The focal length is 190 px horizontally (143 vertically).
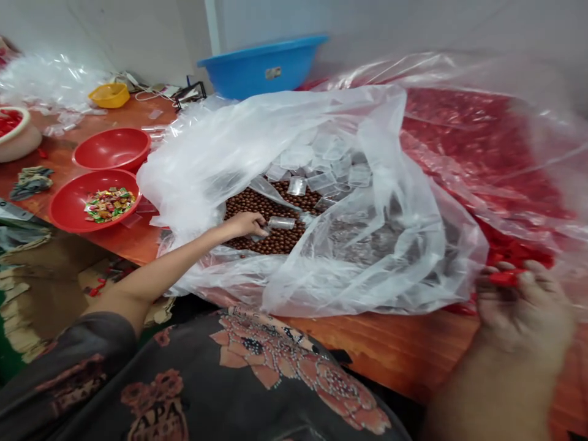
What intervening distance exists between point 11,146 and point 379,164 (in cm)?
102.7

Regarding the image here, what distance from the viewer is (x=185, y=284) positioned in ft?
1.089

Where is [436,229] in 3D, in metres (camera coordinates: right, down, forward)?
(0.197, 0.019, 0.386)

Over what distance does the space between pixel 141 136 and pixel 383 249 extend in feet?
2.478

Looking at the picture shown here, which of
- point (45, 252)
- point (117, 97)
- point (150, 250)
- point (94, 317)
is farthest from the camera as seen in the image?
point (117, 97)

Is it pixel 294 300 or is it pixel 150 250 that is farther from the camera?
pixel 150 250

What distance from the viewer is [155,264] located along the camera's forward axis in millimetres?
255

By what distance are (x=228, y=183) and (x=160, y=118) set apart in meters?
0.650

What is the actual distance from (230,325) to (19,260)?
2.781 ft

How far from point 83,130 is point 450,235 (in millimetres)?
1197

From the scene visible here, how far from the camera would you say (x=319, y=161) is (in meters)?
0.468

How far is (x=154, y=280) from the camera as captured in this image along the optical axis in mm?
251

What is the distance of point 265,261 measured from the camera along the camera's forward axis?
367mm

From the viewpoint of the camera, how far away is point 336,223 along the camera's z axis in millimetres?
429

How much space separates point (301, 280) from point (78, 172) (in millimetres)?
838

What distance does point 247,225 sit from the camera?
377 mm

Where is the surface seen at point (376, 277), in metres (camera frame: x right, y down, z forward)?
(0.120, 0.119, 0.375)

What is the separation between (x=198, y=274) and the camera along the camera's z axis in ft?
1.127

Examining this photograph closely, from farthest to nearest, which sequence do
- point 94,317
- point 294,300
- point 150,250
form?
point 150,250, point 294,300, point 94,317

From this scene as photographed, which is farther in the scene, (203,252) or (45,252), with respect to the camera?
(45,252)

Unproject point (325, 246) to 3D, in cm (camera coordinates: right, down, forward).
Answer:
(5.1, 6.4, 39.5)

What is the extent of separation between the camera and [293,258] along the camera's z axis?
1.116ft

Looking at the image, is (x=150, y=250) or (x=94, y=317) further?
(x=150, y=250)
